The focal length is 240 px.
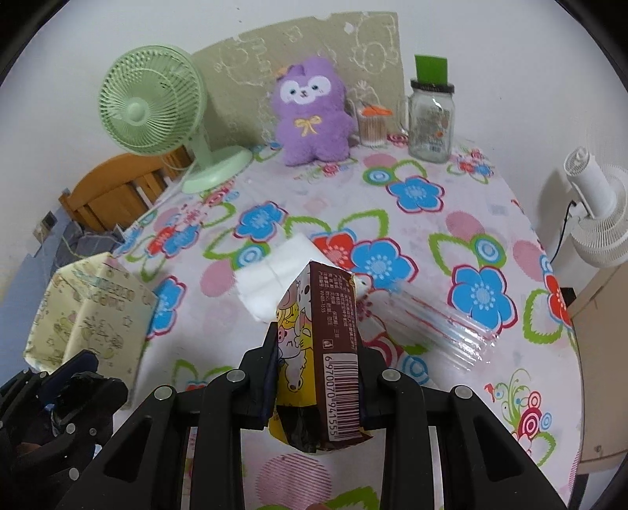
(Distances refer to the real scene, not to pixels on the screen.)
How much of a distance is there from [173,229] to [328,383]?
0.39 m

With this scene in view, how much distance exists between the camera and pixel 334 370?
0.07 metres

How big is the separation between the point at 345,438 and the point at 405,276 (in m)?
0.18

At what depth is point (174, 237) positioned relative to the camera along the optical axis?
1.133 feet

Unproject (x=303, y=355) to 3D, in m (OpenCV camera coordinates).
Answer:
(-0.003, 0.031, 0.081)

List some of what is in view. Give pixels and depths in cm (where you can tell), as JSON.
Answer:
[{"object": "clear plastic wrapper", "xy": [440, 330]}, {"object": "cartoon-printed pack", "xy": [338, 377], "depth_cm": 7.4}, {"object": "flowered tablecloth", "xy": [412, 196], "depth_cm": 29.7}, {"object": "white fan", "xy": [597, 212]}]

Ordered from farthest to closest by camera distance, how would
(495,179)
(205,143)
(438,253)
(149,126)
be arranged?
1. (205,143)
2. (495,179)
3. (149,126)
4. (438,253)

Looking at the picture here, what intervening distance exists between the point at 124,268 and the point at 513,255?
0.44 meters

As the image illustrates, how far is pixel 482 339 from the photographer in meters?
0.17

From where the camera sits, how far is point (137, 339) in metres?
0.22

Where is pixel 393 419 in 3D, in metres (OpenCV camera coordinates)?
(0.025, 0.047, 0.061)

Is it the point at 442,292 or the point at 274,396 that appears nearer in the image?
the point at 274,396

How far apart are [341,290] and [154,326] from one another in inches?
10.16

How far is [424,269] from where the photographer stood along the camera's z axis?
22.5cm

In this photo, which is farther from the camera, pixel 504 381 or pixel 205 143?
pixel 205 143

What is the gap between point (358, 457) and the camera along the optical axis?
0.444 feet

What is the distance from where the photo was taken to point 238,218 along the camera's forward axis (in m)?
0.33

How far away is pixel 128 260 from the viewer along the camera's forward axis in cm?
34.2
